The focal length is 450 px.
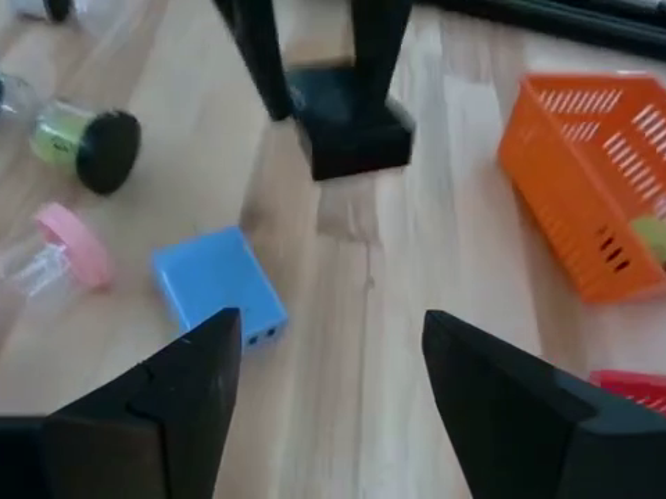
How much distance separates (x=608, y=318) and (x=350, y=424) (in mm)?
172

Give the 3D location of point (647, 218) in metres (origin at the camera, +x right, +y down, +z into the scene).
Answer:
(0.192, -0.019, 0.293)

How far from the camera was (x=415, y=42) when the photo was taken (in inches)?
15.57

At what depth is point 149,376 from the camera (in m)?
0.068

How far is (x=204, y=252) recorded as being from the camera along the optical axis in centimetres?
20.5

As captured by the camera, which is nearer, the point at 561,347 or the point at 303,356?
the point at 303,356

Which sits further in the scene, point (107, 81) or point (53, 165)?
point (107, 81)

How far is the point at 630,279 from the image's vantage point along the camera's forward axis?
0.243 meters

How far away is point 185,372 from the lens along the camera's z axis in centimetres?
7.0

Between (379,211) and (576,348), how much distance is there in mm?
133

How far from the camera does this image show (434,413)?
0.219 meters

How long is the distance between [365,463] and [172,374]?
155mm

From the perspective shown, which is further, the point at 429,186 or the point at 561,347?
the point at 429,186

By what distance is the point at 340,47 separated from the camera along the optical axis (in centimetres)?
36.6

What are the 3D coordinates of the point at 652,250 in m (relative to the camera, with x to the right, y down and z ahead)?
(0.186, 0.000, 0.281)

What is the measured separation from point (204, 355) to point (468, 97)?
0.346 meters

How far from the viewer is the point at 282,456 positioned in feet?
0.628

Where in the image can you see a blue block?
(217,286)
